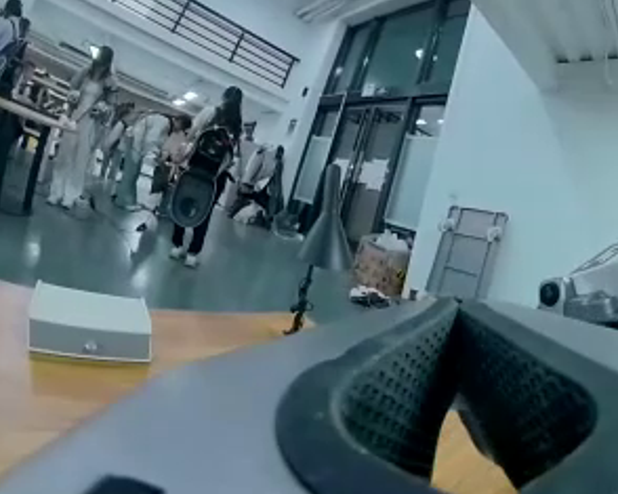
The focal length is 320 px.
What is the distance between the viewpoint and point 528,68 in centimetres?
189.7

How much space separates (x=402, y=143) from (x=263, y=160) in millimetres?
2725

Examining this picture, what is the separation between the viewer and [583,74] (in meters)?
1.771

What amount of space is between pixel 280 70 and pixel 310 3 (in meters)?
1.365

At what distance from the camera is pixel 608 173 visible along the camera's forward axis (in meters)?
1.734

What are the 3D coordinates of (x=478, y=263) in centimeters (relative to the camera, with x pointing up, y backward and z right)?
(-22.5, -269.2, 149.5)

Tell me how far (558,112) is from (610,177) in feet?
2.709

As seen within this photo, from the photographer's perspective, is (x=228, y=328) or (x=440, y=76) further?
(x=440, y=76)

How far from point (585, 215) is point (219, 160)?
301.8cm

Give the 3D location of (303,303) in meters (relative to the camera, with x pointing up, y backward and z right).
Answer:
(-0.157, -0.956, -0.017)

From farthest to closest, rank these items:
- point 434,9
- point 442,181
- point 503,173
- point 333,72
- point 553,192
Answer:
point 333,72
point 434,9
point 442,181
point 503,173
point 553,192

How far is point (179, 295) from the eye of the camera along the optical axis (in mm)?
2534

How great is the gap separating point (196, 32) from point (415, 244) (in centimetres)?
487.0

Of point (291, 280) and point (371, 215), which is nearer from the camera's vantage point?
point (291, 280)

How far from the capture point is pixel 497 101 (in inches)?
101.83

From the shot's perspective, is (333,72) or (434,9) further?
(333,72)

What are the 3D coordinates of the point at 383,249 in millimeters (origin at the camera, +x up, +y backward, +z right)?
(-41, -3505, 788)

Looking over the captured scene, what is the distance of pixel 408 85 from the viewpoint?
3.761 m

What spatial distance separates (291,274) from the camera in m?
3.566

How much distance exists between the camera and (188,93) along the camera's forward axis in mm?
5462

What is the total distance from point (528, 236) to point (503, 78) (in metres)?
1.732

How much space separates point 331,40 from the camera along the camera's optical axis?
494.2cm

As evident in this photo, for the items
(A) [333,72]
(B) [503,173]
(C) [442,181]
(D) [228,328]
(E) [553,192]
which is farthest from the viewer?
(A) [333,72]
